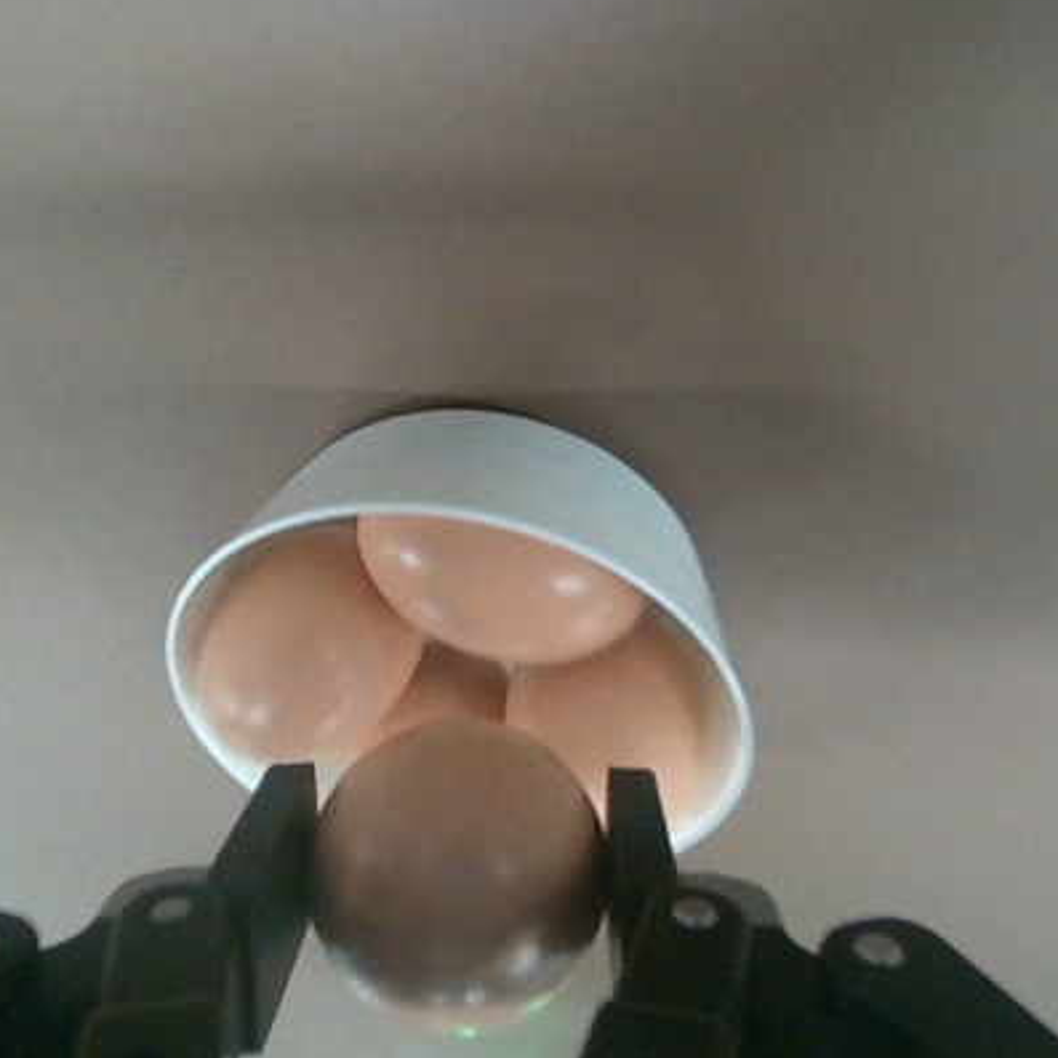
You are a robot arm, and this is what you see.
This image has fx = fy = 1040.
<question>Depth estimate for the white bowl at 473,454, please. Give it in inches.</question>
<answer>7.5 in.</answer>
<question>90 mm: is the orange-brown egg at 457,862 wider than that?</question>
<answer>No.</answer>
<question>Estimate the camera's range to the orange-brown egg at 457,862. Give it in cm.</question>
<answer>13.5 cm.</answer>
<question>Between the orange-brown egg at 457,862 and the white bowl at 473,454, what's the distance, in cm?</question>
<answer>7.8 cm.</answer>
